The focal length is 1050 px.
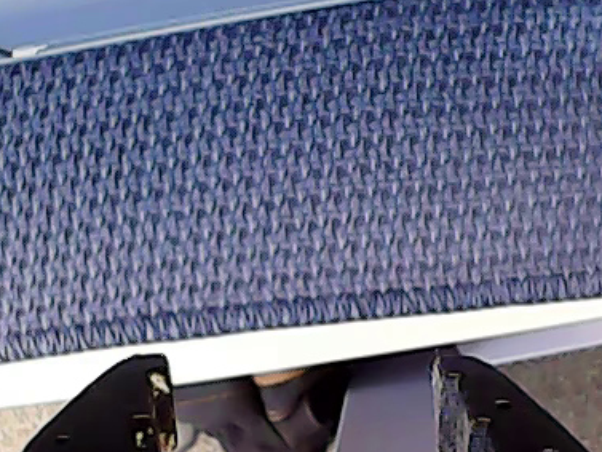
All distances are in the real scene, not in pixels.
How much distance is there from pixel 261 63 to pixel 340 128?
0.028 m

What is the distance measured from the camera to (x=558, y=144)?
0.945 ft

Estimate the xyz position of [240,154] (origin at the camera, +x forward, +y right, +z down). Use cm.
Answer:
(29.2, -1.7, -2.0)

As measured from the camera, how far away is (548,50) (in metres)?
0.283

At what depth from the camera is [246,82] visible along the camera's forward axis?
28.9cm

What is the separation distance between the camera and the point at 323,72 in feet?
0.944

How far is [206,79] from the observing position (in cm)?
28.9

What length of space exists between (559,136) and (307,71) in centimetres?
7.2

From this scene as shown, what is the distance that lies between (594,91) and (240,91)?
0.322ft

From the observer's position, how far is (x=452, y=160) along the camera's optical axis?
0.290 meters

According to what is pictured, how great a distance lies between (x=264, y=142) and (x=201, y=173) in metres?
0.019

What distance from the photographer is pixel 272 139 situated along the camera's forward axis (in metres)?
0.291

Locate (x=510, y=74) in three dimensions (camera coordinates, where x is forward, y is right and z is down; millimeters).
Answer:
(285, 58, -42)

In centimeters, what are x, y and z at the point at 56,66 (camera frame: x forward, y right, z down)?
(29.1, -6.8, -4.4)

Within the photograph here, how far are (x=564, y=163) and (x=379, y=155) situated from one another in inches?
2.04

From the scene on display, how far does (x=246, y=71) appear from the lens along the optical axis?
0.946 ft

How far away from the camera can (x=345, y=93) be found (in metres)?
0.288
